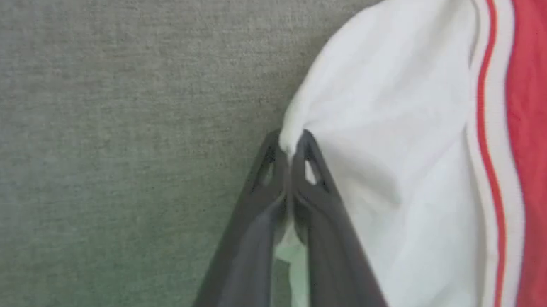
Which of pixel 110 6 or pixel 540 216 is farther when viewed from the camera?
pixel 540 216

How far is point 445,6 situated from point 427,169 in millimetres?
66

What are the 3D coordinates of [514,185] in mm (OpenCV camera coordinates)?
(94, 13, 134)

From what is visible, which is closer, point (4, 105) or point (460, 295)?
point (4, 105)

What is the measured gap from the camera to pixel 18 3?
9.4cm

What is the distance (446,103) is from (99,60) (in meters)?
0.120

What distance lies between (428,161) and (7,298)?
0.135 metres

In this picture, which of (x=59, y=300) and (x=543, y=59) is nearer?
(x=59, y=300)

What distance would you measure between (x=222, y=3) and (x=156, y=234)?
0.075 metres

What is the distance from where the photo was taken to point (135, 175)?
10.3 centimetres

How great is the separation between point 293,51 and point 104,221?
7.9cm

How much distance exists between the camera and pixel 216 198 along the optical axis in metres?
0.109

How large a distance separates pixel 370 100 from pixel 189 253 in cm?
7.8

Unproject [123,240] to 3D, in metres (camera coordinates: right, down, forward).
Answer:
(-0.043, 0.025, 0.103)

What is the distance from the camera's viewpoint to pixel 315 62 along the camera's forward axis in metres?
0.113

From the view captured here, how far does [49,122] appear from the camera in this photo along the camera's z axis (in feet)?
0.318

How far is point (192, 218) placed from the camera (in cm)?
10.7

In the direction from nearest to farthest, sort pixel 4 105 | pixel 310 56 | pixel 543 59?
1. pixel 4 105
2. pixel 310 56
3. pixel 543 59

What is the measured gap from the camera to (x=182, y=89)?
10.6cm

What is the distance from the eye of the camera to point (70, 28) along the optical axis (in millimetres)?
98

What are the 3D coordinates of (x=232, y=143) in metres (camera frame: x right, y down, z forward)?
(-0.013, -0.004, 0.110)

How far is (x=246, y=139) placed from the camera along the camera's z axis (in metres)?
0.111

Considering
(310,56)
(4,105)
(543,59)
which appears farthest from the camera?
(543,59)
